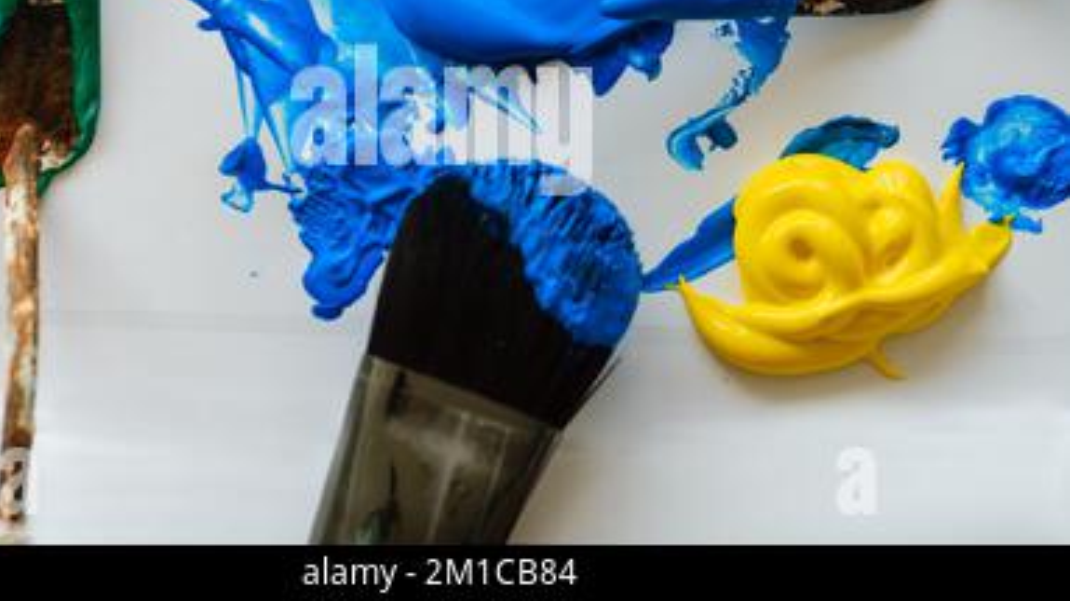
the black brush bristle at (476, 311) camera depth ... 290 mm
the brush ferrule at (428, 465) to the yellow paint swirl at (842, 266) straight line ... 64 mm
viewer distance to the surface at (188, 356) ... 314 mm
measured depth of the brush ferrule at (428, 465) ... 291 mm
